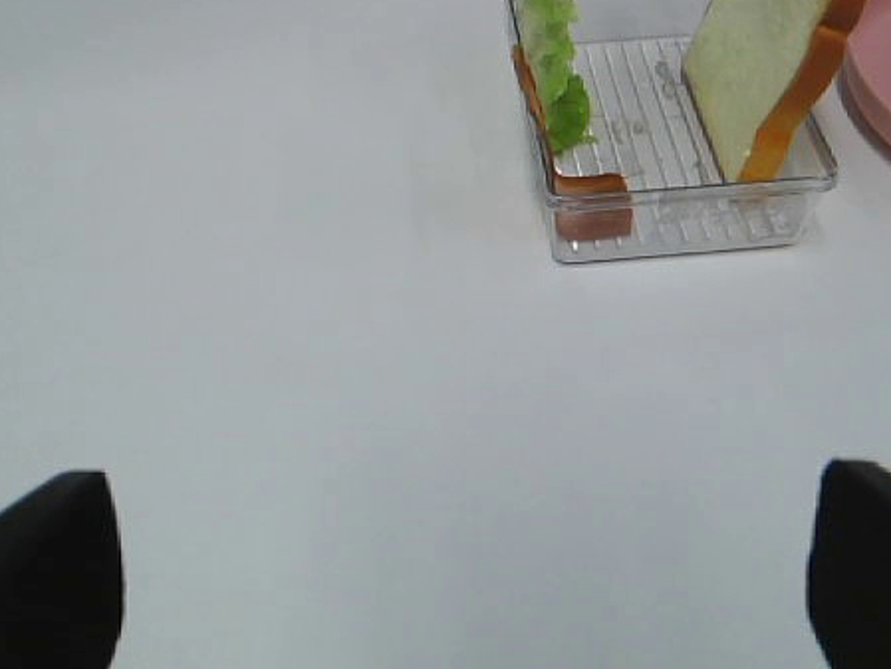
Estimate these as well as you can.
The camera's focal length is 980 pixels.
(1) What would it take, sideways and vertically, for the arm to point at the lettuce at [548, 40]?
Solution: right 1.9 inches / up 0.4 inches
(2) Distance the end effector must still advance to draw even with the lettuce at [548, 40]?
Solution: 15.1 inches
